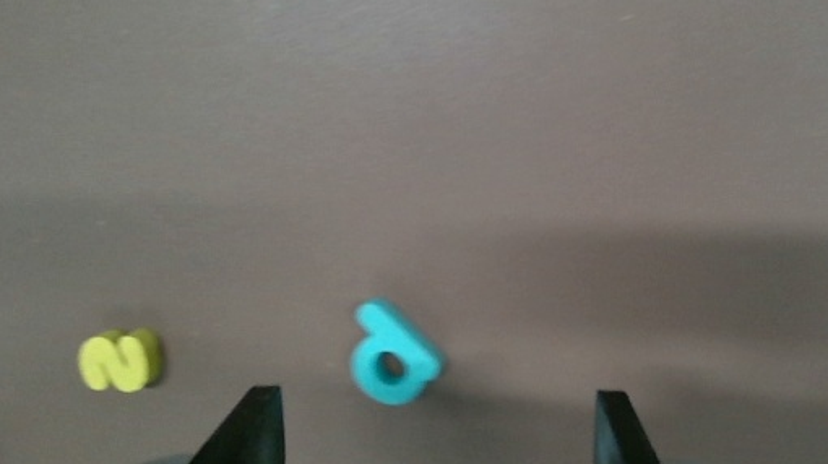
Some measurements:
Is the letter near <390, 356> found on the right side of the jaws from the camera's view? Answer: No
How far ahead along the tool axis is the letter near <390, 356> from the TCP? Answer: 1.6 in from the fingertips.
